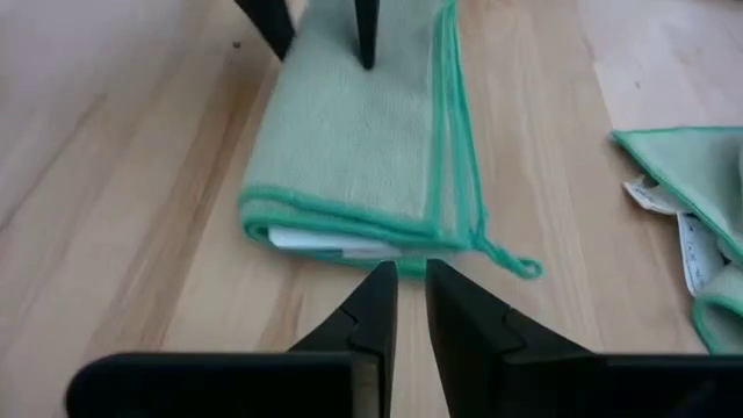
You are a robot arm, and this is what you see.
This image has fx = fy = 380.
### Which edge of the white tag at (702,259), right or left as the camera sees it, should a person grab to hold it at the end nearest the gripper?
Left

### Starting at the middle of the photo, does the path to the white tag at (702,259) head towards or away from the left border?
Away from

